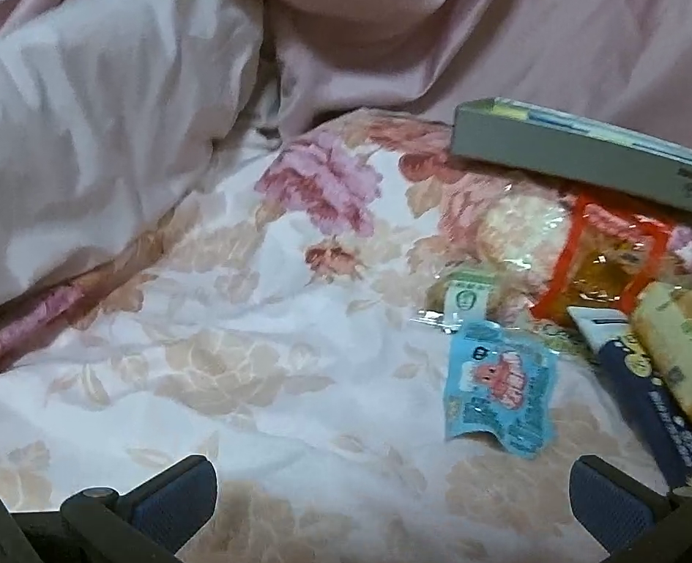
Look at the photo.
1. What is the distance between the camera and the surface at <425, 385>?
28.4 cm
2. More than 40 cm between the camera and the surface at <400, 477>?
no
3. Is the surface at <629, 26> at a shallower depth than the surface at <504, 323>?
no
